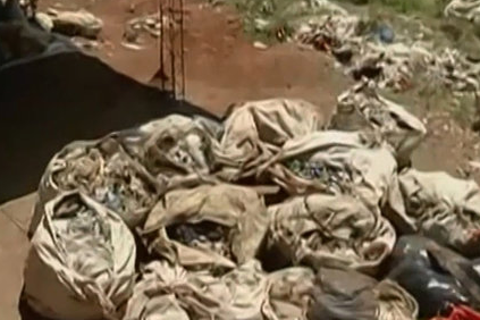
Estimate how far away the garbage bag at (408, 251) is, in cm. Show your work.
Opposite edges: (389, 263), (432, 263)
Real size ≈ 18.1 cm
Size in the image = 432 - 389 = 43 px
Focal length ≈ 1010 px
Distance from the camera = focal length · real size / size in the image = 1010 · 18.1 / 43 = 425.1 cm
